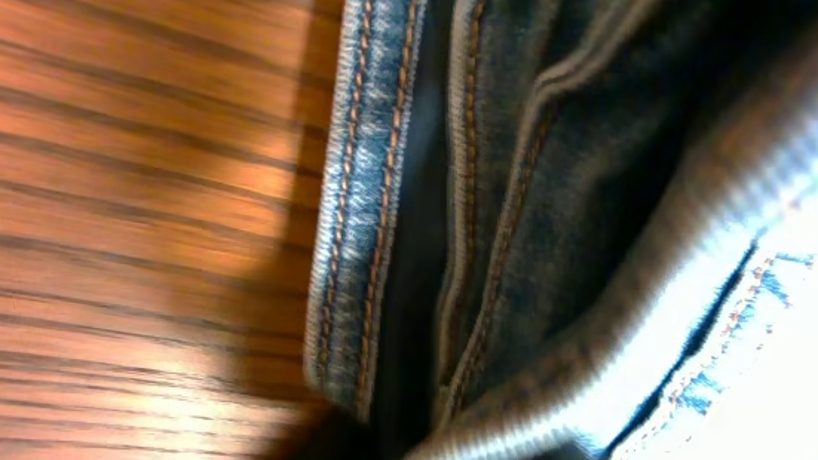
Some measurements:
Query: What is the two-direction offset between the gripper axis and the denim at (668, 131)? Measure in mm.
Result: 37 mm right, then 55 mm up.
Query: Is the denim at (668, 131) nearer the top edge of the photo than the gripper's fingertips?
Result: Yes.
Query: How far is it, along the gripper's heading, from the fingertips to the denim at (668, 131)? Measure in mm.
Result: ~6 mm.
